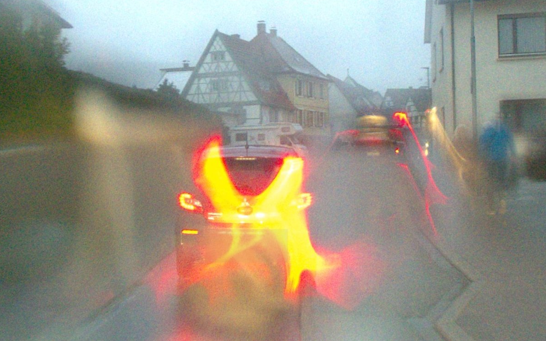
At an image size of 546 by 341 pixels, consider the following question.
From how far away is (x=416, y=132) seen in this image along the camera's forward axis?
61282mm

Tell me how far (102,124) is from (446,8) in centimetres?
1248

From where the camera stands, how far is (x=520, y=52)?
25244mm

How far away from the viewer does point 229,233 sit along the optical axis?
25.2 ft

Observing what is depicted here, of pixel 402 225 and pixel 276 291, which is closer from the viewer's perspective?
pixel 276 291

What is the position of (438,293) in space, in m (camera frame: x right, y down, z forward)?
(1.73, 1.22, 7.90)

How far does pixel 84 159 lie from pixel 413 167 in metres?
14.3

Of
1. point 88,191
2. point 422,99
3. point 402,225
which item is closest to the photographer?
point 402,225

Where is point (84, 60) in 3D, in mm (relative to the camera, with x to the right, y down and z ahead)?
(-5110, -2821, 19785)

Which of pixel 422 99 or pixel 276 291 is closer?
pixel 276 291

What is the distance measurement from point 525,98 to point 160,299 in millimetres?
20337

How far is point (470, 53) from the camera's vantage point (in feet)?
83.4

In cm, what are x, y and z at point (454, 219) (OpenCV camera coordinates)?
(347, 88, 1433)

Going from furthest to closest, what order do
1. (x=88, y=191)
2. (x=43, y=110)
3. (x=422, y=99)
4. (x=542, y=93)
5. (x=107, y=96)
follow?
(x=422, y=99), (x=542, y=93), (x=107, y=96), (x=88, y=191), (x=43, y=110)

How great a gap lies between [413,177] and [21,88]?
17.0m

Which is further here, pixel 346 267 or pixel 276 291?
pixel 346 267

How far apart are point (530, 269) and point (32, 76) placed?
41.3 feet

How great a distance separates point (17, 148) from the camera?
16677 millimetres

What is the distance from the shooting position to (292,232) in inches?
303

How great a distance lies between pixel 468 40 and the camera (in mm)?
25373

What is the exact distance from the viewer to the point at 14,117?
1648cm

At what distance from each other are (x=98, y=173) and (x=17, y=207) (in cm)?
481

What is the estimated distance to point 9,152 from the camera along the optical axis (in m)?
16.4
